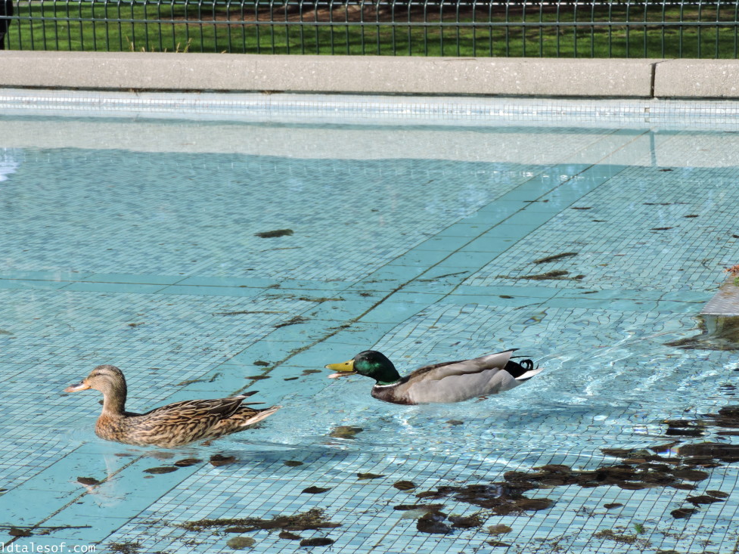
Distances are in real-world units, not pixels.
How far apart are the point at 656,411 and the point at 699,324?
4.51 feet

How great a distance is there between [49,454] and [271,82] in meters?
10.8

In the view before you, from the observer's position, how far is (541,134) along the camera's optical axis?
1375 cm

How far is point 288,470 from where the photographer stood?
4902 mm

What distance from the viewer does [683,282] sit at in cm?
756

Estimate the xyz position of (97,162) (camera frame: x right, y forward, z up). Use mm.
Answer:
(-2968, 12540, 1253)

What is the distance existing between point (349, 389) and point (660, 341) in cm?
180

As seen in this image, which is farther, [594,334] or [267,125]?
[267,125]

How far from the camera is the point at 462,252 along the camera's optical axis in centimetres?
858

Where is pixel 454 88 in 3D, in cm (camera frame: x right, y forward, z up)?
(110, 1480, 242)

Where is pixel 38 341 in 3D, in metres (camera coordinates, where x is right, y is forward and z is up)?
(-1.94, 6.72, -0.38)

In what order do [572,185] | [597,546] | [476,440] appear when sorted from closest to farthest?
1. [597,546]
2. [476,440]
3. [572,185]

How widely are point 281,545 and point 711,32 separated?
71.3ft

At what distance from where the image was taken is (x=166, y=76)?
51.4 ft

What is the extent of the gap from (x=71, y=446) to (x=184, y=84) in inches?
435

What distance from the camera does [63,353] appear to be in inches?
256

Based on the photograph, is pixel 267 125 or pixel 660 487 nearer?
pixel 660 487

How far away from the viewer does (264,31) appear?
24.5 meters

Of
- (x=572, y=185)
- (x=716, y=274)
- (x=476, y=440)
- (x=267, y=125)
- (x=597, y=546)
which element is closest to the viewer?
(x=597, y=546)

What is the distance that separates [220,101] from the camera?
51.0 feet

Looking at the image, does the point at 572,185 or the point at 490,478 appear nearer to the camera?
the point at 490,478

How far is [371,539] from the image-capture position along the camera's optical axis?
13.9 feet

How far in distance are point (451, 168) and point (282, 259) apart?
3.75 meters
